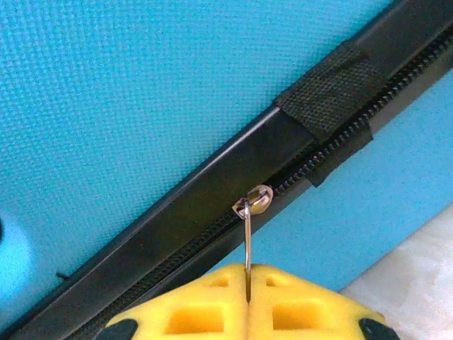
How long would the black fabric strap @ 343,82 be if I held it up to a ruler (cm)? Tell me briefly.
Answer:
close to 2.3cm
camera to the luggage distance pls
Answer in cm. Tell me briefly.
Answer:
7.2cm.
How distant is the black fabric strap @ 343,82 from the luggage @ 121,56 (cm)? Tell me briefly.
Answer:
My estimate is 5.2cm.
